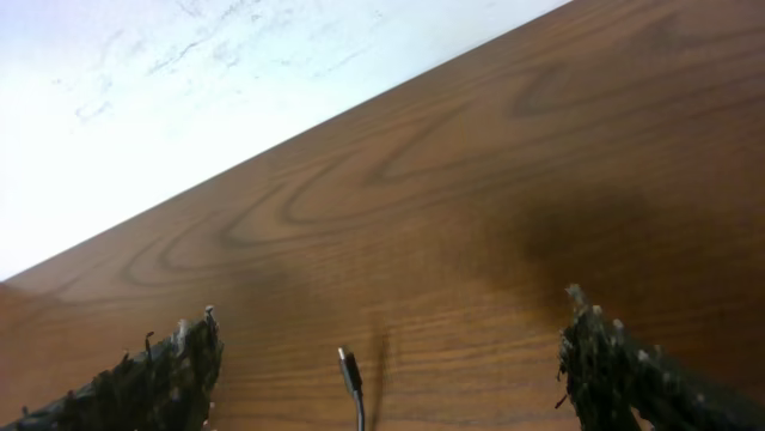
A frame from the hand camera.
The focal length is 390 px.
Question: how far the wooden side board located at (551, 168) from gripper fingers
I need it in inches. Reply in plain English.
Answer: About 8.5 inches straight-line.

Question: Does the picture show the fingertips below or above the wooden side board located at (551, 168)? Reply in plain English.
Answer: In the picture, the fingertips are below the wooden side board located at (551, 168).

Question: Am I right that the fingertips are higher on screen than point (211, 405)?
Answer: Yes.

